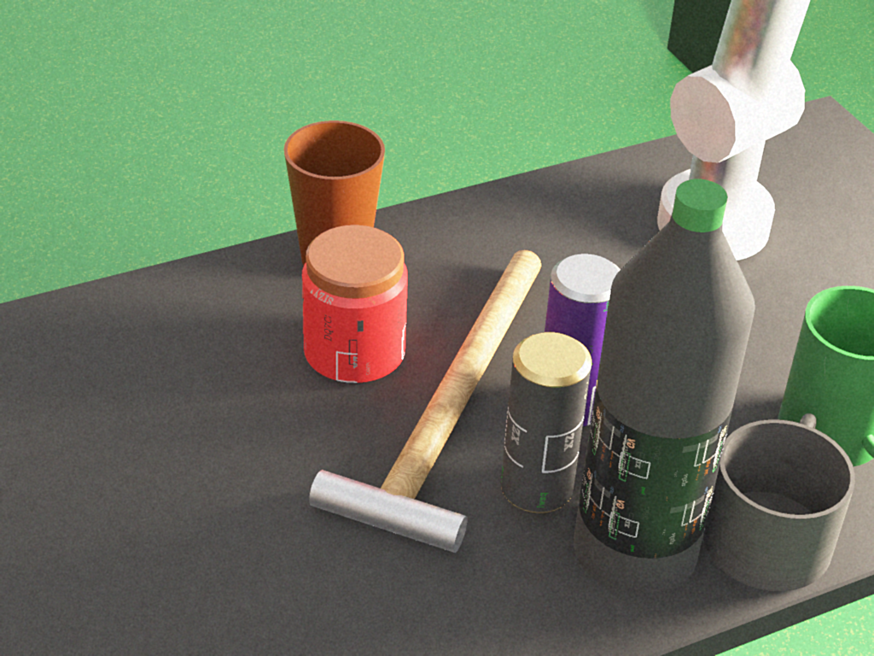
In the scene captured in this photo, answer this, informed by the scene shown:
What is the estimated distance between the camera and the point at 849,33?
297.1 cm

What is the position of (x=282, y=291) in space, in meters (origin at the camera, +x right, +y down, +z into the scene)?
(-0.128, -0.030, 1.304)

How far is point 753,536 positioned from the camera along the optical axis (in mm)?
1060

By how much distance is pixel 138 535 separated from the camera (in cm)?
110.3

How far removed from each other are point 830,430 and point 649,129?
1609 millimetres

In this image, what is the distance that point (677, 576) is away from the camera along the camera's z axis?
107.6 centimetres

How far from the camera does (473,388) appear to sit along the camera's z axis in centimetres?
120.6

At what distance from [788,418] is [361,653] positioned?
0.377 metres

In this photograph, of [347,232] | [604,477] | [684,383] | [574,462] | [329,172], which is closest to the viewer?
[684,383]

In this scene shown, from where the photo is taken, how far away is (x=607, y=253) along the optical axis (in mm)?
1359

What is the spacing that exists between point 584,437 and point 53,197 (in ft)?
4.993

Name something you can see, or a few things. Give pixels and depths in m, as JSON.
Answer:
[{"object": "cup", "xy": [333, 194], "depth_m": 1.245}, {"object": "jar", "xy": [354, 303], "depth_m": 1.167}]

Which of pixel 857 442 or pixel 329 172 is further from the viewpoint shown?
pixel 329 172

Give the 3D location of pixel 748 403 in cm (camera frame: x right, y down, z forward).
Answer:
(24.3, 5.9, 122.6)

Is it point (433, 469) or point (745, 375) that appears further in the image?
point (745, 375)

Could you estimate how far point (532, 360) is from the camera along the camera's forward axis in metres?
1.055

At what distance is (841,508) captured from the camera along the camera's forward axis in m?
1.049

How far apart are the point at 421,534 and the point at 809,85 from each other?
6.412 ft
